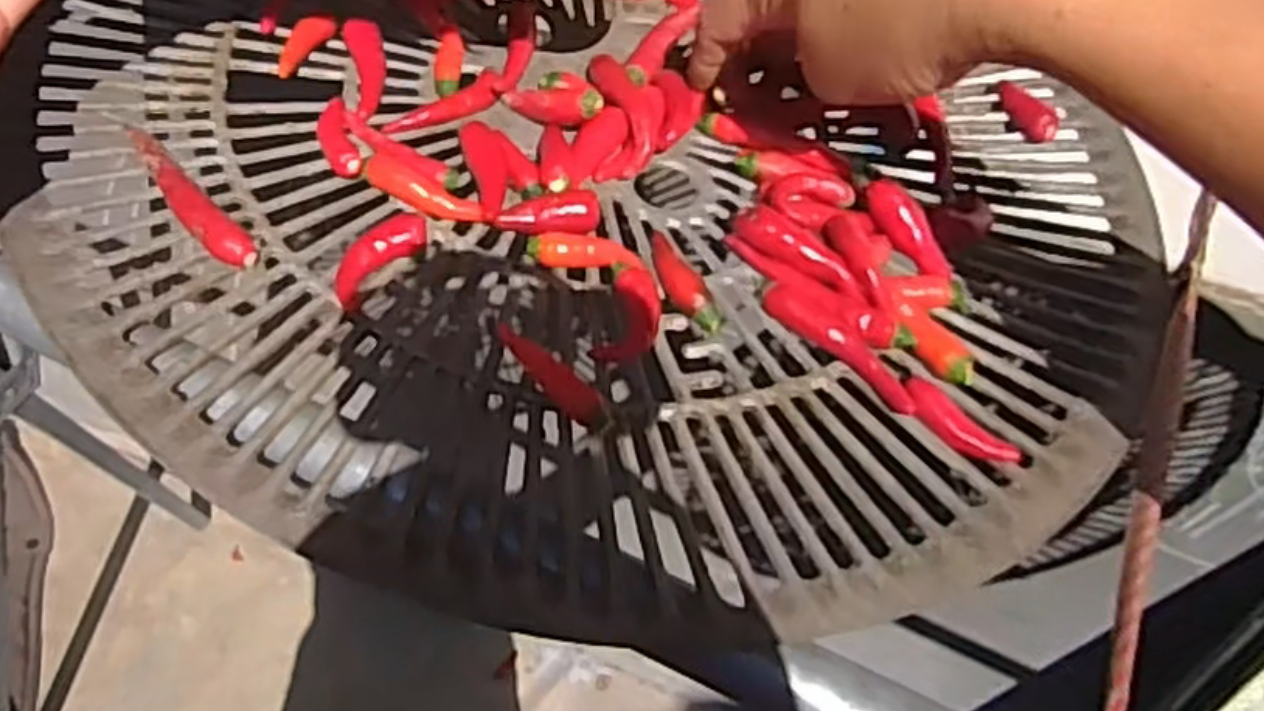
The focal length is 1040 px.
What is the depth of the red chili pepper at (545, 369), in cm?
33.4
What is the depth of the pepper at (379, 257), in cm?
35.1
